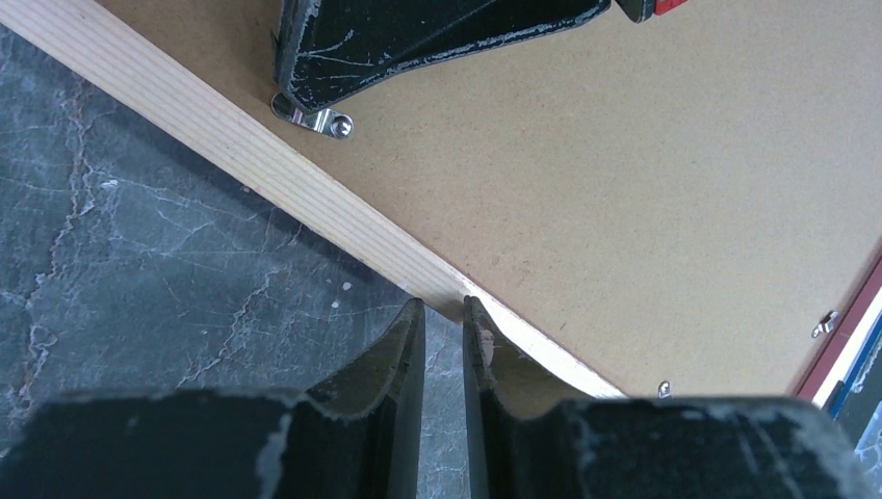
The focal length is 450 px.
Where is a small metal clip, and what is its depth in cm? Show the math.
Position in the image: (329, 122)
Edge pixels: (271, 101), (351, 130)
Size in the image = sqrt((351 - 271)**2 + (130 - 101)**2) = 85 px
Real size ~ 2.3 cm
Distance from the camera = focal length * real size / size in the image = 450 * 2.3 / 85 = 12.2 cm
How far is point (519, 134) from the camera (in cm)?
16.0
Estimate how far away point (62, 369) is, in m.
0.12
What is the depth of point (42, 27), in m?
0.10
